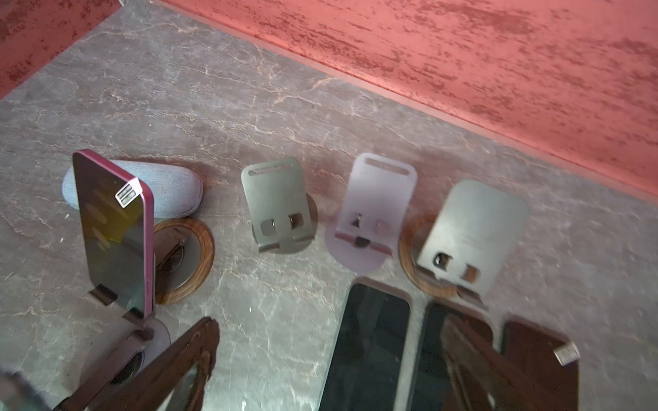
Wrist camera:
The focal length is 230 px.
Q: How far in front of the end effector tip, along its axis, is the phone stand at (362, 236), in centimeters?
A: 13.0 cm ahead.
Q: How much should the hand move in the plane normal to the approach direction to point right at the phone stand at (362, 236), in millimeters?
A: Move the gripper 39 mm to the right and 48 mm down.
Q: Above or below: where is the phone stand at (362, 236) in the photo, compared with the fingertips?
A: The phone stand at (362, 236) appears above the fingertips in the photo.
